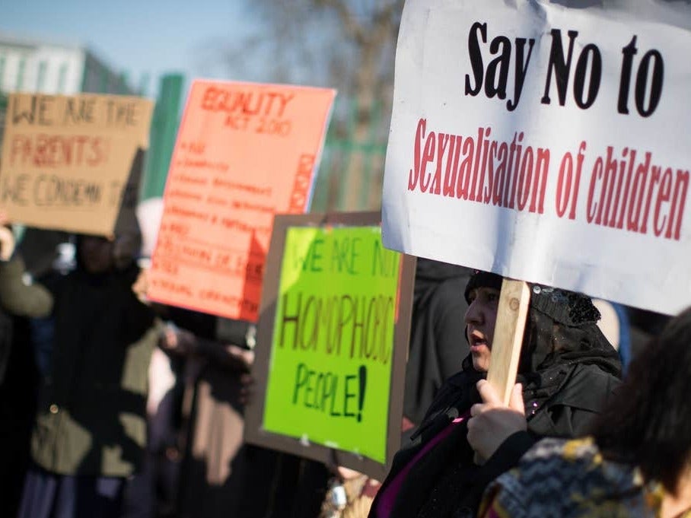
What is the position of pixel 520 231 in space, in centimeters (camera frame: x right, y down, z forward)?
(36, -6, 210)

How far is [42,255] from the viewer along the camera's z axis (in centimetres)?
568

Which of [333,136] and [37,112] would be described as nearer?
[37,112]

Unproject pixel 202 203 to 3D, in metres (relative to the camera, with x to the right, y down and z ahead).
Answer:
(-0.61, -0.24, 4.32)

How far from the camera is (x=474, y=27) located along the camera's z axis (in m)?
2.28

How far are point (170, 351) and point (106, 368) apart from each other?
174cm

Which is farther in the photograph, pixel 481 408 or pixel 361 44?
pixel 361 44

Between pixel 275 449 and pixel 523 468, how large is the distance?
2071 millimetres

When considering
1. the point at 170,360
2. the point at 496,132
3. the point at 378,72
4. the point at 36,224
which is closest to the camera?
the point at 496,132

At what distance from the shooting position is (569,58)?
2061mm

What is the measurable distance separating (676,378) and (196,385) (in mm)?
4289

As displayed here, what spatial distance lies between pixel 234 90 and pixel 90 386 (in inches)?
60.2

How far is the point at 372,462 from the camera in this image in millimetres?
3045

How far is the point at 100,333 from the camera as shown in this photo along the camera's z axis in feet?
15.6

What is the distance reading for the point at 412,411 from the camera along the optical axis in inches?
137

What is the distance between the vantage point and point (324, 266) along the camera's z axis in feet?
11.4

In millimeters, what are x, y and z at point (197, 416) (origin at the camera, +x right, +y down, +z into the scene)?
(-804, 856, 5516)

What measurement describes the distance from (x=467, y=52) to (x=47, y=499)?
3301mm

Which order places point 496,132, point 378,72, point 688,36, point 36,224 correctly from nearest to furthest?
point 688,36, point 496,132, point 36,224, point 378,72

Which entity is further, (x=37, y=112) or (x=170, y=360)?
(x=170, y=360)

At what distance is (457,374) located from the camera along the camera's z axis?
8.58 ft

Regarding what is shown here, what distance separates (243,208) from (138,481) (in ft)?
9.63

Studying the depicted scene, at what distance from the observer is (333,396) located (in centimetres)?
328
